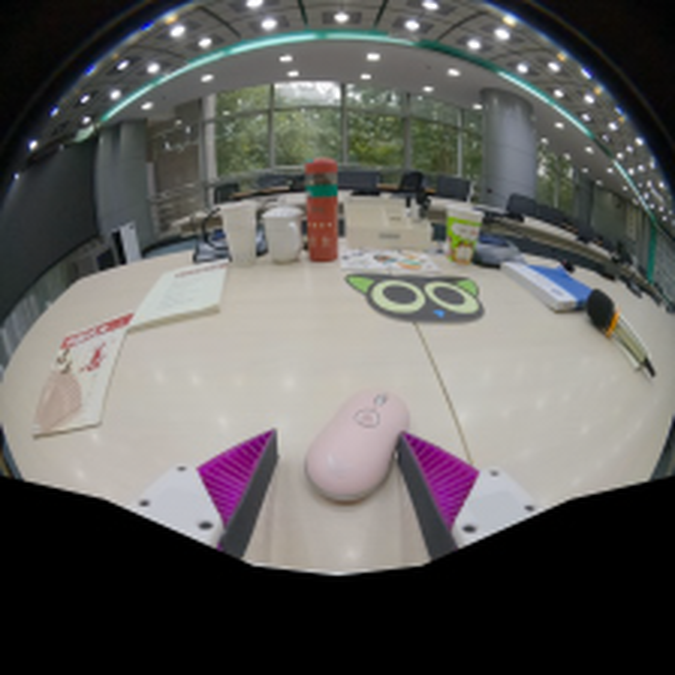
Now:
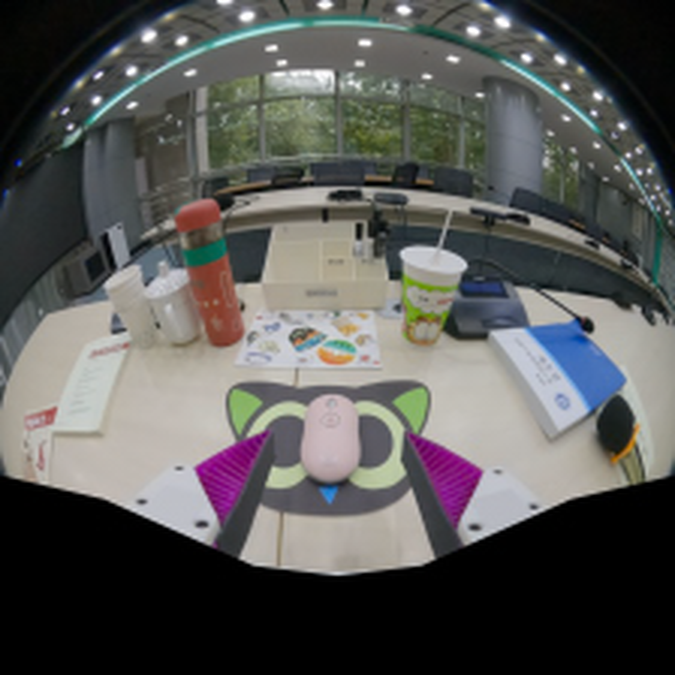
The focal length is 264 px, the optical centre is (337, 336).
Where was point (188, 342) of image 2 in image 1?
[290, 260]
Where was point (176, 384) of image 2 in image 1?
[294, 278]
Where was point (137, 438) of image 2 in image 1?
[267, 305]
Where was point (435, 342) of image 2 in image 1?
[469, 262]
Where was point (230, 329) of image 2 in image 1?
[333, 249]
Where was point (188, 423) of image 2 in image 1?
[319, 292]
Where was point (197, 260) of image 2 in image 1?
[318, 193]
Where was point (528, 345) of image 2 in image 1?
[528, 270]
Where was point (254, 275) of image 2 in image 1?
hidden
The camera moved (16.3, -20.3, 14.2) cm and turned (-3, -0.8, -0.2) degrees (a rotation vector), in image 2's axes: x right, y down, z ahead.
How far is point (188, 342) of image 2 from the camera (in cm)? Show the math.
Match in image 1: (290, 260)
Lens distortion: too large to triangulate
Depth by eye ≈ 39.5 cm
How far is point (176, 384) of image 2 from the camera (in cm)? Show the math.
Match in image 1: (294, 278)
Lens distortion: too large to triangulate
Depth by eye ≈ 32.8 cm
